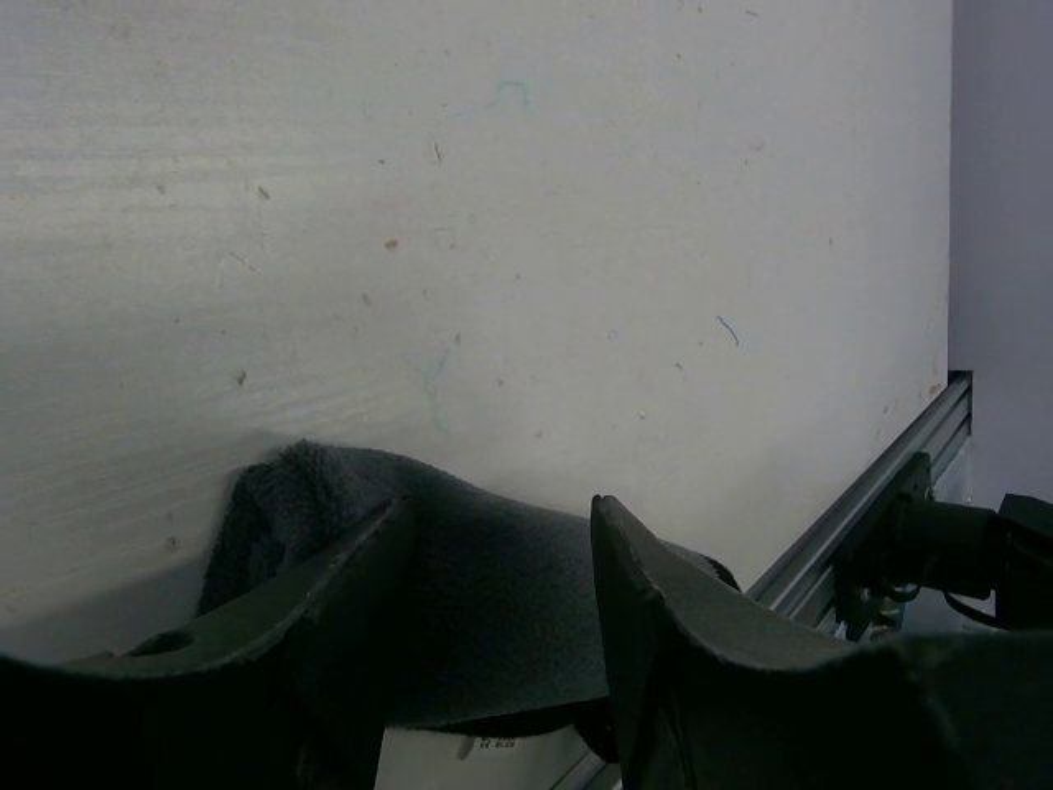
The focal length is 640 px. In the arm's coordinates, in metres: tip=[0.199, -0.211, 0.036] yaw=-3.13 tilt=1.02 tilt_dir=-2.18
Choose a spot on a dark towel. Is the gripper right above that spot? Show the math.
Dark towel: at (502, 616)
Going straight down, the gripper lands at: (457, 494)
Gap right in the picture ≈ 0.004 m
Gap up in the picture ≈ -0.029 m
Picture right, in the arm's axes = (cos(yaw), sin(yaw)) = (cos(-3.13), sin(-3.13)) = (-1.000, -0.012)
Picture up, in the arm's axes = (-sin(yaw), cos(yaw)) = (0.012, -1.000)
Move = gap right × picture right + gap up × picture up = 0.004 × (-1.000, -0.012) + (-0.029) × (0.012, -1.000) = (-0.004, 0.029) m
Target = tip + move = (0.199, -0.211) + (-0.004, 0.029) = (0.195, -0.182) m
Distance to move = √((-0.004)² + 0.029²) = 0.029 m
Lined up (within 0.02 m)? 0.029 ≥ 0.02, so no
